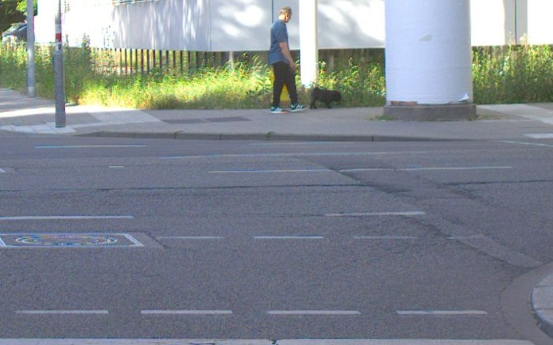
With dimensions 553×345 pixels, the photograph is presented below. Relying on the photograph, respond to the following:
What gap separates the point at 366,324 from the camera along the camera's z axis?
41.4ft

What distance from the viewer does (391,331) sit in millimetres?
12283

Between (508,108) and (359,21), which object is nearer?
(508,108)

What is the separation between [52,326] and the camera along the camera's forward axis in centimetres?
1234

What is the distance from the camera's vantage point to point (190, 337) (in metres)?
11.9

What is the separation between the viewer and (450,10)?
36.3m

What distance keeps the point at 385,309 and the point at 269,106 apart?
89.0ft

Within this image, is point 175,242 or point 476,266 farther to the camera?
point 175,242

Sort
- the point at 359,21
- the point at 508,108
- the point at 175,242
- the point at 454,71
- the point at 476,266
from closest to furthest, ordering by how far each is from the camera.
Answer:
the point at 476,266 → the point at 175,242 → the point at 454,71 → the point at 508,108 → the point at 359,21

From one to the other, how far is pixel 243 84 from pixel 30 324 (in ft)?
95.1

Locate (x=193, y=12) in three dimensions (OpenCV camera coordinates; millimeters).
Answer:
(-1877, -3582, 52726)

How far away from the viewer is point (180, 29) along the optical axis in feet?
182

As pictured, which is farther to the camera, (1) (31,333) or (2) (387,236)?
(2) (387,236)

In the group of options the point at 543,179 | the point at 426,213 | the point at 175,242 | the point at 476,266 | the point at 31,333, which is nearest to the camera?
the point at 31,333

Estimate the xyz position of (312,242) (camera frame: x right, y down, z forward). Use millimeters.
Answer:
(257, 499, 16852)

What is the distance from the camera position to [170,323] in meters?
12.5

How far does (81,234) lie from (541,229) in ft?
11.4

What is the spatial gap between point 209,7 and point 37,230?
1292 inches

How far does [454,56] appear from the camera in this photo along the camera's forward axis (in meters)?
36.3

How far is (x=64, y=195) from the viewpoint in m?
21.1

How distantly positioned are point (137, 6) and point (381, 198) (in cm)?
4339

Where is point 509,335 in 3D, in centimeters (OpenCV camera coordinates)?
(119, 83, 1213)

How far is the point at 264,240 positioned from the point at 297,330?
183 inches
